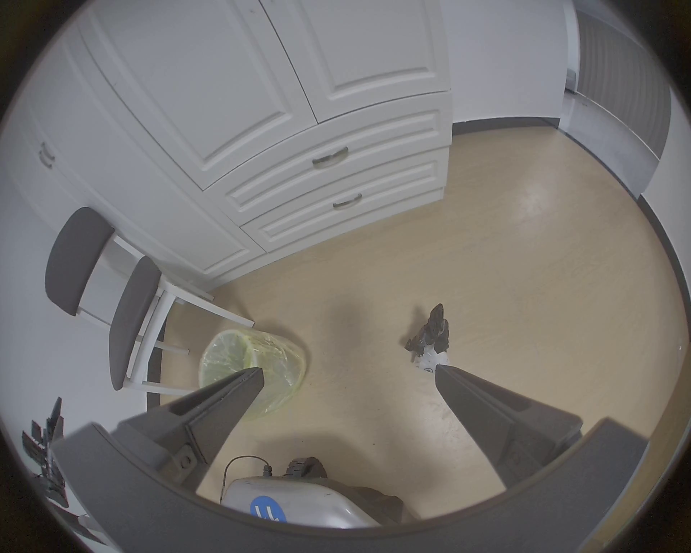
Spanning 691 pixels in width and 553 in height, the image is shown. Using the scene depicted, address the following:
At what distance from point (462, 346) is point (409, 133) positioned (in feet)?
2.110

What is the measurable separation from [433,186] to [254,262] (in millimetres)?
831

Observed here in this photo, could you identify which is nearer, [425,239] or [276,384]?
[276,384]

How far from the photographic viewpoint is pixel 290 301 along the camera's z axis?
715 millimetres

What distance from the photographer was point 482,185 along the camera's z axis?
70.4cm

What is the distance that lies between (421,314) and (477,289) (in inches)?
8.11

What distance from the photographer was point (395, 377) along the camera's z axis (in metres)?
0.488

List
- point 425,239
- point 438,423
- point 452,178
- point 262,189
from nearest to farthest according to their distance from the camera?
point 438,423
point 262,189
point 425,239
point 452,178

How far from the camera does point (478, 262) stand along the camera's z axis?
56.0 cm

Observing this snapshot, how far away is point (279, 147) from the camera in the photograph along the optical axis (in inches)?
16.71

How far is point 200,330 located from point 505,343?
1.296 meters

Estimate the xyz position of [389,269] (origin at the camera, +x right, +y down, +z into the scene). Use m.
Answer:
(0.156, -0.027, 0.653)

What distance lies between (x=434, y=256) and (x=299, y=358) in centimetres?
55.1

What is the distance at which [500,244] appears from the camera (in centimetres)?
56.1

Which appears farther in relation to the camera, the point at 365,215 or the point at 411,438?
the point at 365,215

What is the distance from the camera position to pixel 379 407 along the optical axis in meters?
0.462

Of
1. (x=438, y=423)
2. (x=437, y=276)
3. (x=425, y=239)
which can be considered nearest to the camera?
(x=438, y=423)

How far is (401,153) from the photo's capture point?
50.7 cm

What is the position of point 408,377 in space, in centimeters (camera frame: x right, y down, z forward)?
(17.9, 28.6, 47.8)

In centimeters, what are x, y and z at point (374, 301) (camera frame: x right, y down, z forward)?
(9.7, 8.2, 61.5)

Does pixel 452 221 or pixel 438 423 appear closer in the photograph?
pixel 438 423

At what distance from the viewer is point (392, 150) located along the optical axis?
0.495 m

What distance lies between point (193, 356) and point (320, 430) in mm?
757
